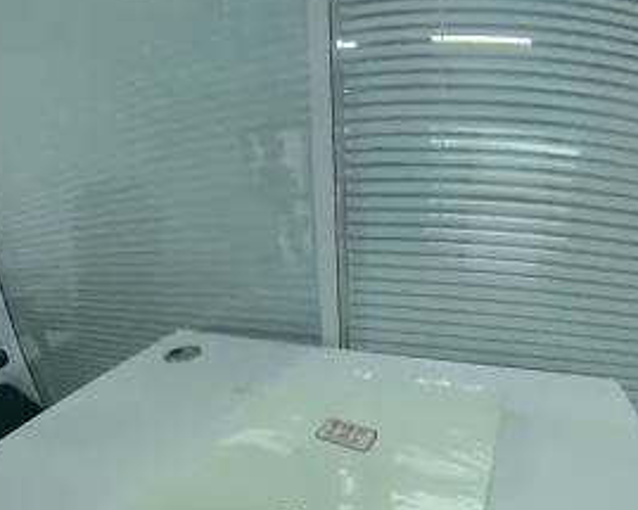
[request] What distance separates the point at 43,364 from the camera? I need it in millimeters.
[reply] The camera is 909 mm from the point at 43,364.
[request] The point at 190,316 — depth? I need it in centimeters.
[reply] About 67.7 cm.
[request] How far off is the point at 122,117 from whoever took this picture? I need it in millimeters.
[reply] Looks like 628 mm.
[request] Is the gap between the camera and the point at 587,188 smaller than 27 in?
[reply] yes
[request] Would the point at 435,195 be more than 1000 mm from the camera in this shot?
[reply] no
